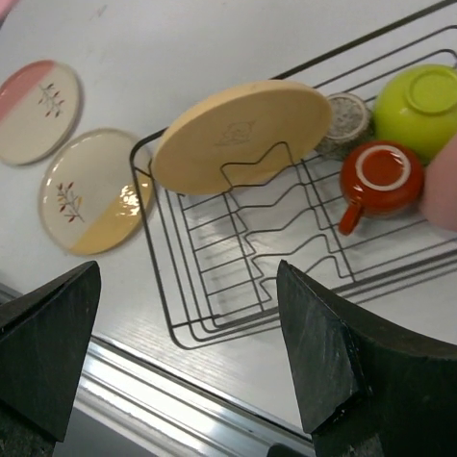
the cream-yellow plate at (234, 125) separation from fingertips:
24 cm.
estimated depth of the lime-green bowl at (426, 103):
39 cm.
the lime-green bowl offset left or right of the fingertips:
Right: 24 cm.
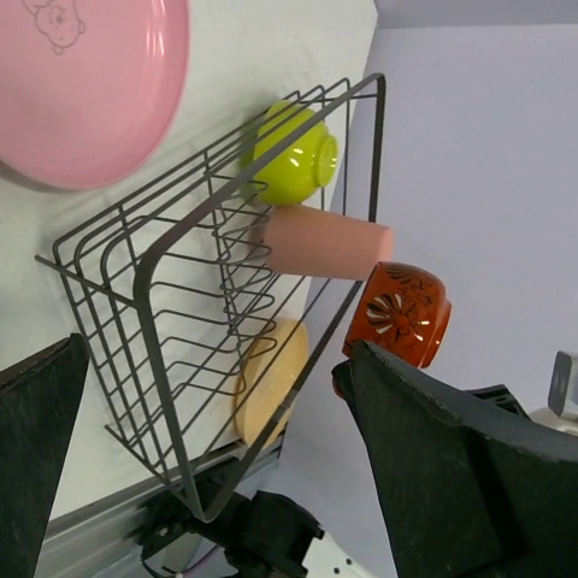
the lime-green bowl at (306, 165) separation from fingertips:
36 cm.
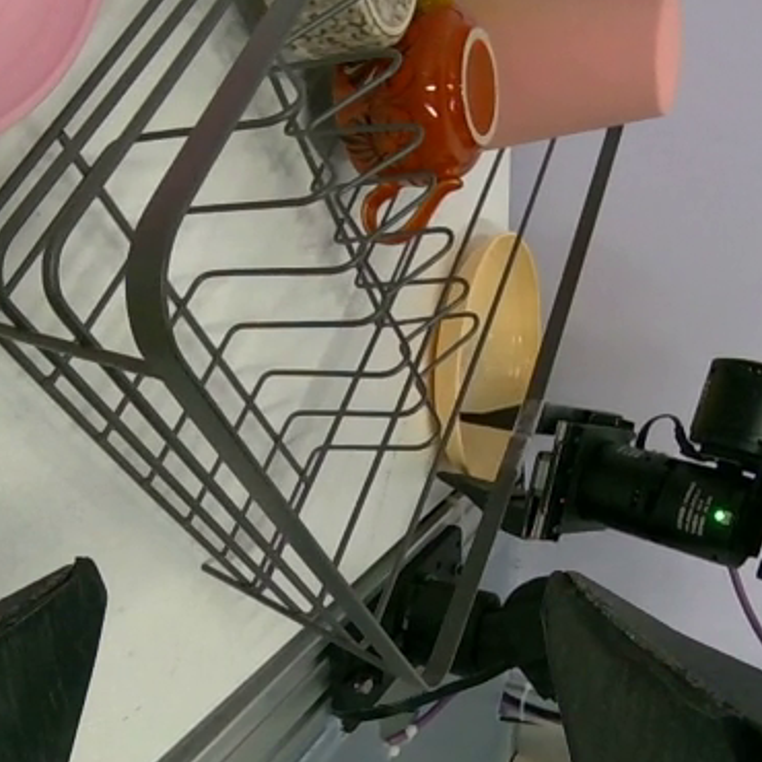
the cup at (419, 120) separation from fingertips:
28 cm.
